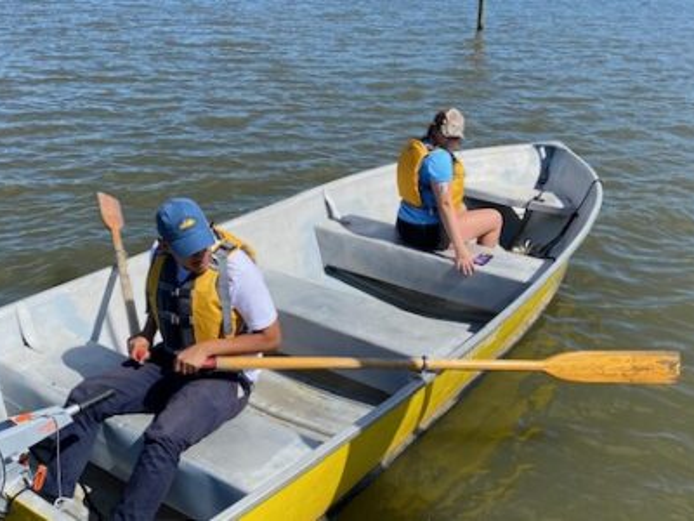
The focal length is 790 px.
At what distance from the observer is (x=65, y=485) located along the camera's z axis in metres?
4.28

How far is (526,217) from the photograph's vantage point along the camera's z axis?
842 centimetres

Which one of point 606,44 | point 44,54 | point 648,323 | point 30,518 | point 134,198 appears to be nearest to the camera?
point 30,518

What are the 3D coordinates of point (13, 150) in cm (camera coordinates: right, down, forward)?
(-457, -151, 1066)

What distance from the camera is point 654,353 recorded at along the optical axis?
5156mm

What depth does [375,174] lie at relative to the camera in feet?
27.1

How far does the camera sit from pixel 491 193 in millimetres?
8360

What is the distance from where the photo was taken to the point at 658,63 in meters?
17.6

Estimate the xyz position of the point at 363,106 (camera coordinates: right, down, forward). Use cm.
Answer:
(28, -268, 1384)

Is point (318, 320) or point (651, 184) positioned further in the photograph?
point (651, 184)

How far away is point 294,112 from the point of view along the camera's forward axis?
13.3m

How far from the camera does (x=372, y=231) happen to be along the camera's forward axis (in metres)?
7.64

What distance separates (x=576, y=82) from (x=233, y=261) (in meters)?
13.1

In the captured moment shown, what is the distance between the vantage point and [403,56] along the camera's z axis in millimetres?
17434

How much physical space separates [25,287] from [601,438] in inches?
217

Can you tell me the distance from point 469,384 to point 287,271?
6.32 feet

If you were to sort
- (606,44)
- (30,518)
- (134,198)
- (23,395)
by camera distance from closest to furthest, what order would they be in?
(30,518)
(23,395)
(134,198)
(606,44)

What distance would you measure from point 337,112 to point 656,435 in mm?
8572

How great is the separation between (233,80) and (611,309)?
351 inches

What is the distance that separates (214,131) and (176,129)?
576mm

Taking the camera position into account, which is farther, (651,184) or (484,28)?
(484,28)

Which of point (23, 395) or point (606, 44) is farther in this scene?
point (606, 44)

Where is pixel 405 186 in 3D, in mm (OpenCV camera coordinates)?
(510, -650, 6993)
